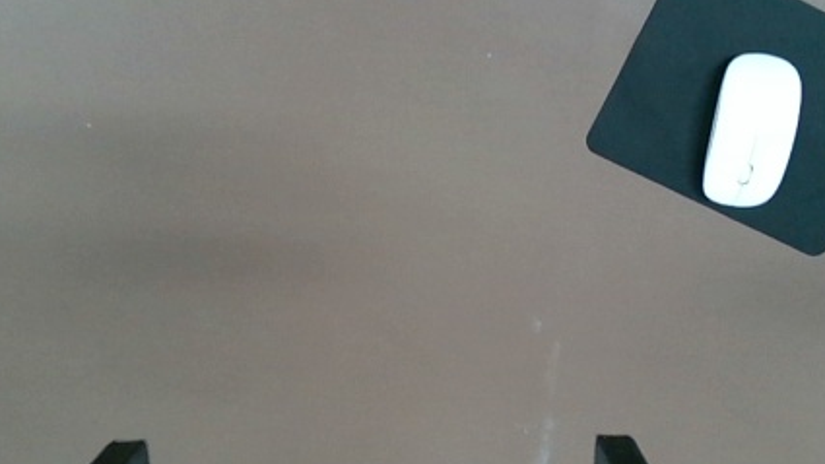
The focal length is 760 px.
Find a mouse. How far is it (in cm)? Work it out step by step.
Position in the image: (759, 90)
Edge pixels: (738, 206), (769, 54)
Apparent span = √((769 - 738)² + (206 - 54)²) = 155 px
Actual span ≈ 11.1 cm
Distance = focal length × actual span / apparent span = 760 × 11.1 / 155 = 54.4 cm
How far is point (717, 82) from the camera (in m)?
0.551
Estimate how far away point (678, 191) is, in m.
0.568
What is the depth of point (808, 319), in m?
0.586
